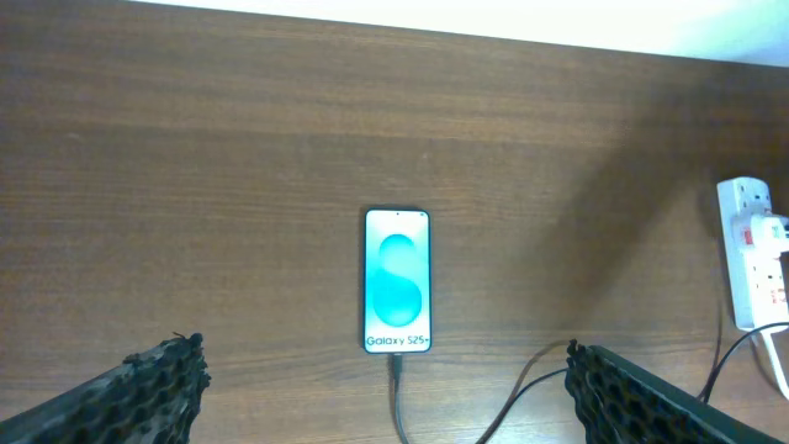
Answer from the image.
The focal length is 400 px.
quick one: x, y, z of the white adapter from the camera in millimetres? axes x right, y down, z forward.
(457, 8, 503)
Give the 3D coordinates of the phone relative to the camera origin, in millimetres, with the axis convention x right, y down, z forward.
(4, 113, 439)
